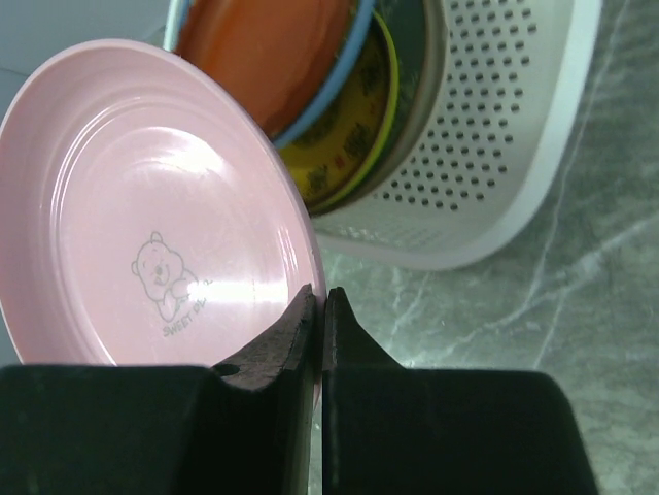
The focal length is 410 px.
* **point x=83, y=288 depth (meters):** 0.22
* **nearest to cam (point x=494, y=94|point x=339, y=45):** point x=339, y=45
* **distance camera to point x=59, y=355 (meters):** 0.22
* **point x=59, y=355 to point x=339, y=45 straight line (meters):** 0.23
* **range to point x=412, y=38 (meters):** 0.25
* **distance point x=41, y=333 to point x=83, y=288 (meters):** 0.03
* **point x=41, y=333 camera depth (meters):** 0.22
